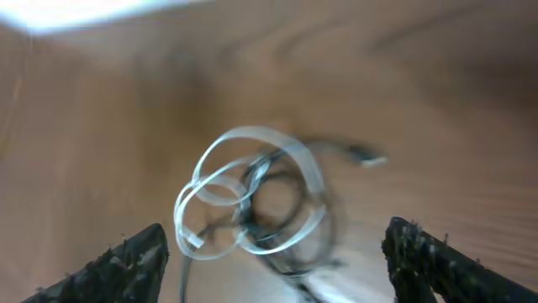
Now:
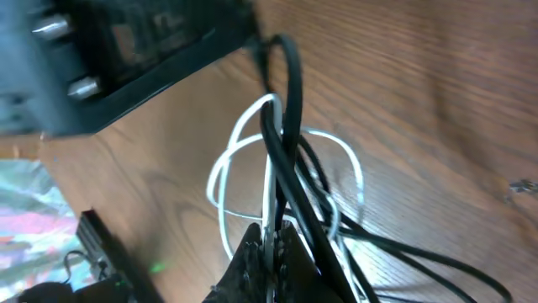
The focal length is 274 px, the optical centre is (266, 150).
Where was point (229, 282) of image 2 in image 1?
on the gripper
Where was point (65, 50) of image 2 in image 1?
moved
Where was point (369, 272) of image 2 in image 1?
out of view
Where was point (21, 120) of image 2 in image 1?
moved
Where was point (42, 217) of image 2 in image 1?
out of view
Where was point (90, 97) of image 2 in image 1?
moved
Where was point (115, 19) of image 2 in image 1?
moved
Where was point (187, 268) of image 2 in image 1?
out of view
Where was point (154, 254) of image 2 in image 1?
out of view
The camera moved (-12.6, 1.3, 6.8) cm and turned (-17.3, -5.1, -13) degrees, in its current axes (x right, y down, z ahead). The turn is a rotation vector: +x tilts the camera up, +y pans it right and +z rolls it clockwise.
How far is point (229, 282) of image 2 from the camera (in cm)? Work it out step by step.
Same point in image 1: it moves with the camera, so can't triangulate
Depth ≈ 5.9 cm
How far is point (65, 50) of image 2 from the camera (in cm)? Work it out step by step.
Same point in image 1: it moved, so can't triangulate
Depth ≈ 9.1 cm
